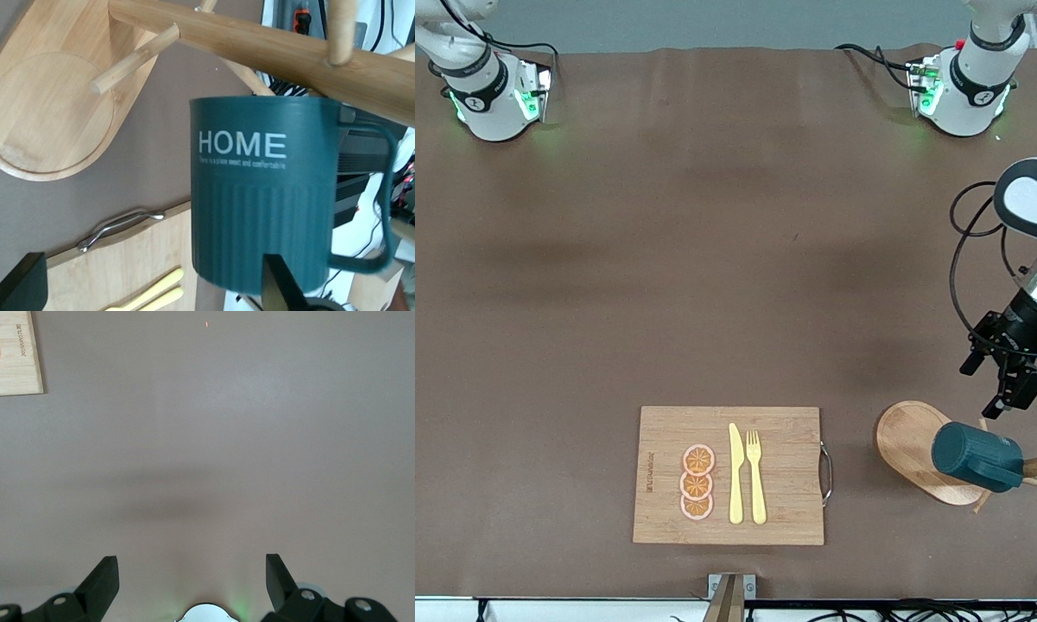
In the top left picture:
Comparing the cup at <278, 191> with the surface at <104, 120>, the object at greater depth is the surface at <104, 120>.
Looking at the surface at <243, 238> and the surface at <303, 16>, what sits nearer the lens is the surface at <243, 238>.
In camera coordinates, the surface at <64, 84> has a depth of 0.319 m.
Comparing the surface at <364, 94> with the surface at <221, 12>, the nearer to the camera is the surface at <364, 94>.
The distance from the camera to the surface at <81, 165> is 0.368 m.
